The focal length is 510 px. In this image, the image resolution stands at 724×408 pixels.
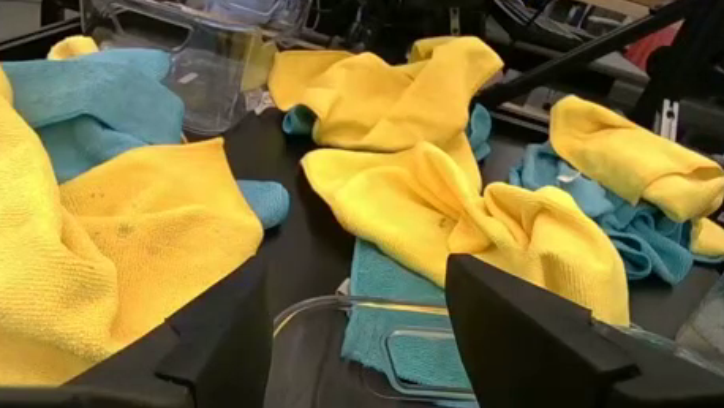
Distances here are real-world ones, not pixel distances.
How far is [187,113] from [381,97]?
18.9 cm

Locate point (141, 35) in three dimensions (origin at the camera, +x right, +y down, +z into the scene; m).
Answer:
(-0.191, -0.146, 0.423)

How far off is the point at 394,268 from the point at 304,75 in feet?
0.918

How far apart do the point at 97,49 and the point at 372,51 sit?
37.2cm

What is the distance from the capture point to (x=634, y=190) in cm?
49.9

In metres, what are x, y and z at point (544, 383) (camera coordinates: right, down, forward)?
(0.024, 0.024, 0.072)

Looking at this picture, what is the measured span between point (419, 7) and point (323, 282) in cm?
44.4

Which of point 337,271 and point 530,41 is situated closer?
point 337,271

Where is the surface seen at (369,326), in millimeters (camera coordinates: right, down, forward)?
(3, 74, 311)

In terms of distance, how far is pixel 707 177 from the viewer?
1.658 ft

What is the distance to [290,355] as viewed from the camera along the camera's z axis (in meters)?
0.280

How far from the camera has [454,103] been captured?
490 mm

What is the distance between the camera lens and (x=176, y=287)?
0.264 m

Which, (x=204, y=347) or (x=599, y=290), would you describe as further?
(x=599, y=290)

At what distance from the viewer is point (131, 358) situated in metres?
0.061

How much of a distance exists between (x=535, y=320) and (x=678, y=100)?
0.726 m

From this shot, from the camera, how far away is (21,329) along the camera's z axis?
204 millimetres

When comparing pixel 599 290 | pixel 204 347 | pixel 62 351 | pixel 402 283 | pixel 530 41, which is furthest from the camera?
pixel 530 41

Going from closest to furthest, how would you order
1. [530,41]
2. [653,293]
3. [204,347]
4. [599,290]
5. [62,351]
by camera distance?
[204,347]
[62,351]
[599,290]
[653,293]
[530,41]

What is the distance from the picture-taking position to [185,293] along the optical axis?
262 millimetres

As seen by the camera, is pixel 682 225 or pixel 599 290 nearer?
pixel 599 290

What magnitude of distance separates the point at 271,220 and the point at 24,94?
18.6 centimetres

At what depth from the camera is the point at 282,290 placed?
32.3 cm
